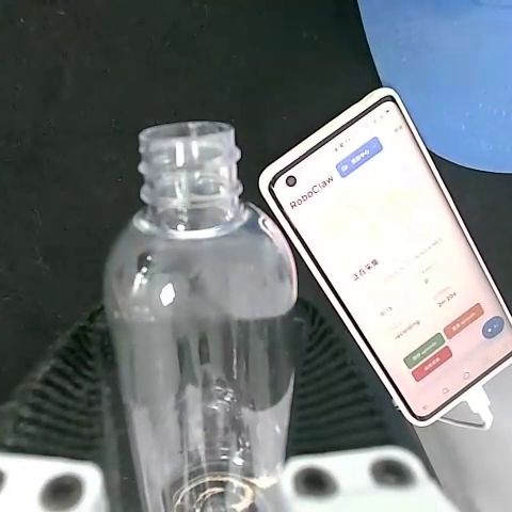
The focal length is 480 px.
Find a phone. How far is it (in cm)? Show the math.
Position in the image: (385, 257)
Edges: (331, 303), (460, 219)
Span in the image = √((460 - 331)² + (303 - 219)²) = 154 px
Physical span ≈ 7.5 cm
Depth = focal length × physical span / span in the image = 480 × 7.5 / 154 = 23.4 cm
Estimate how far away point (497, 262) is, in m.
0.249
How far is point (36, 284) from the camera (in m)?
0.208
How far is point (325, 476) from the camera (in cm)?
7.8
